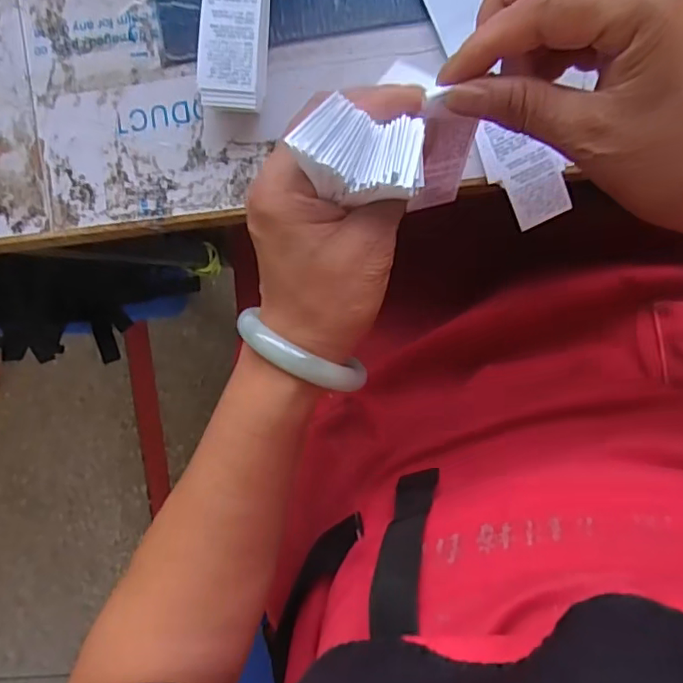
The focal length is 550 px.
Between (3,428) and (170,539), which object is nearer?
(170,539)

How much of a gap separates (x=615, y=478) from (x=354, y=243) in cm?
17.0

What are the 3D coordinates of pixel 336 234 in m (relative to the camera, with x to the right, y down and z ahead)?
(-0.002, -0.046, 0.235)

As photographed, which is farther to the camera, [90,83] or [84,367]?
[84,367]

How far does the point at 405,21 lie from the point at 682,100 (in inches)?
6.65

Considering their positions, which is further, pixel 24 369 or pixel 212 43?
pixel 24 369

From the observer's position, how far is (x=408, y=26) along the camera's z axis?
30.3 centimetres

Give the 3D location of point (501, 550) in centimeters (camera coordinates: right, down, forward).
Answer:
(7.2, 9.4, 24.7)

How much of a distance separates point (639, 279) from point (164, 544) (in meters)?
0.32

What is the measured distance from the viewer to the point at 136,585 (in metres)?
0.28

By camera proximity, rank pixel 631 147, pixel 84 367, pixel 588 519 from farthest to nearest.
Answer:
pixel 84 367
pixel 588 519
pixel 631 147

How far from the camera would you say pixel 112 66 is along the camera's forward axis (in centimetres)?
32.5

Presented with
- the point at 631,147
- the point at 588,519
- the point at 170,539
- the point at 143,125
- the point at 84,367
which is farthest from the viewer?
the point at 84,367

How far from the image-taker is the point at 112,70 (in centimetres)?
32.5

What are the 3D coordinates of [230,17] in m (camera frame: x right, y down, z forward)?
(-0.058, -0.170, 0.288)

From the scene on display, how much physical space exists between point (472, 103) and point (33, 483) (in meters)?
1.26

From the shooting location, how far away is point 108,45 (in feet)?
1.06

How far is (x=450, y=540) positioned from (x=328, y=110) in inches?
7.95

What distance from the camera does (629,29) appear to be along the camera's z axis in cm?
18.9

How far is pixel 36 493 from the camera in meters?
1.18

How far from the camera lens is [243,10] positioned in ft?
0.94

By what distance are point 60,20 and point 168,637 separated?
35.1cm

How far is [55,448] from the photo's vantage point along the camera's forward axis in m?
1.17
